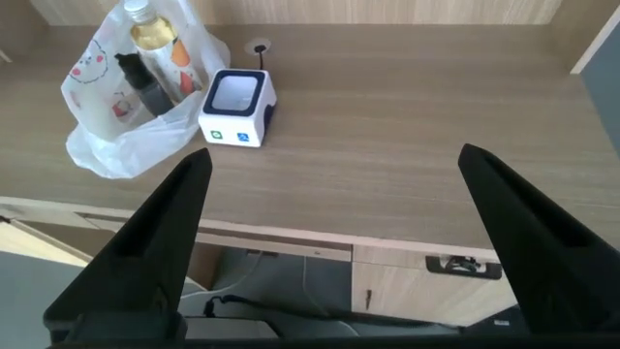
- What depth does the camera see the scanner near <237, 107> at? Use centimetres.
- approx. 48 cm
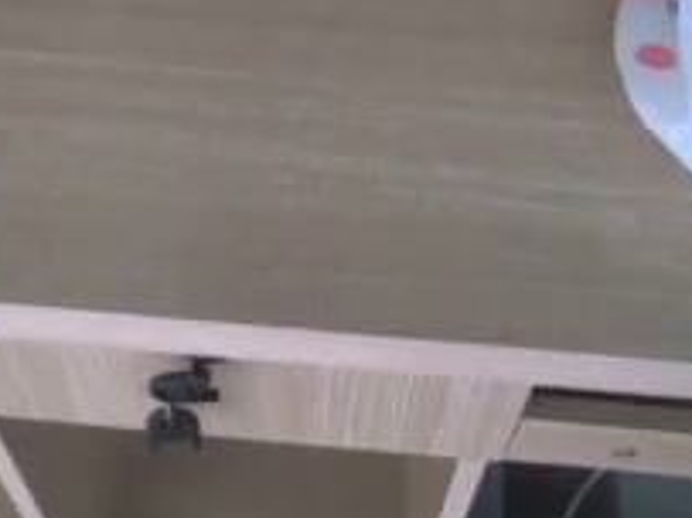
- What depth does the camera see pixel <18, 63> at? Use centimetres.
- approx. 49 cm
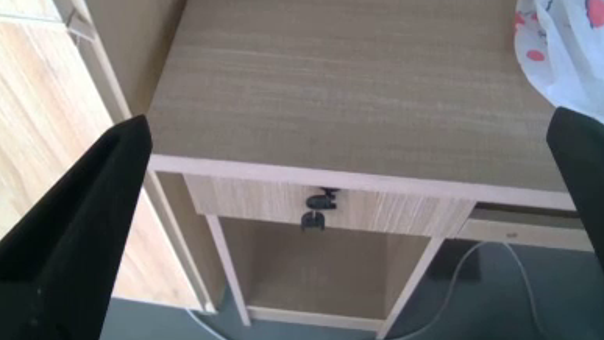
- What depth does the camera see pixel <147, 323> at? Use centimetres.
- approx. 104 cm
